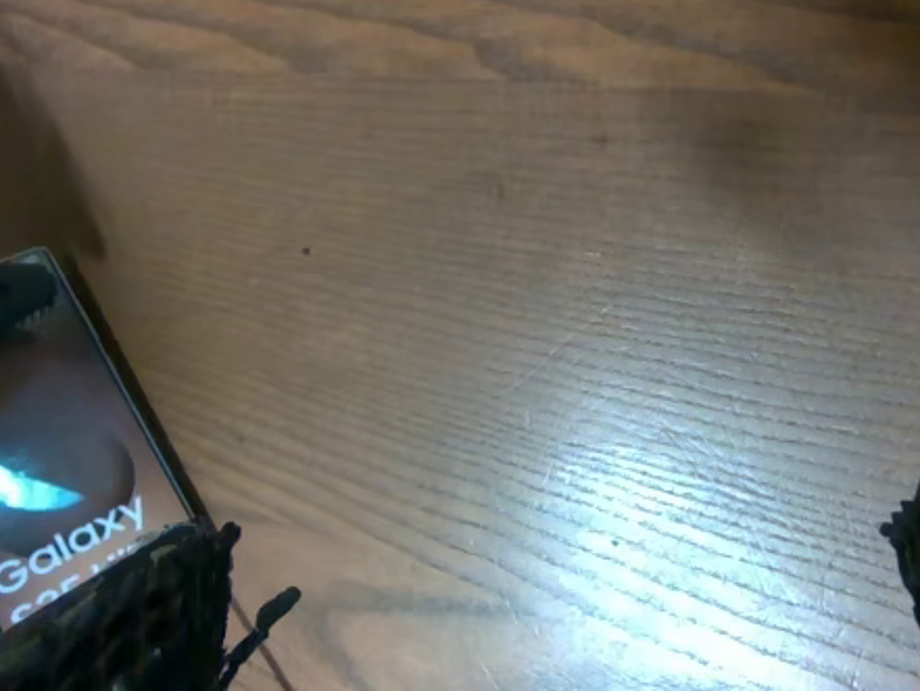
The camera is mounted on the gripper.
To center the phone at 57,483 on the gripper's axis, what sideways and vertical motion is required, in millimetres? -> left by 211 millimetres / down by 118 millimetres
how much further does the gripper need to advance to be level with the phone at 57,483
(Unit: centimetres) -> approx. 16 centimetres
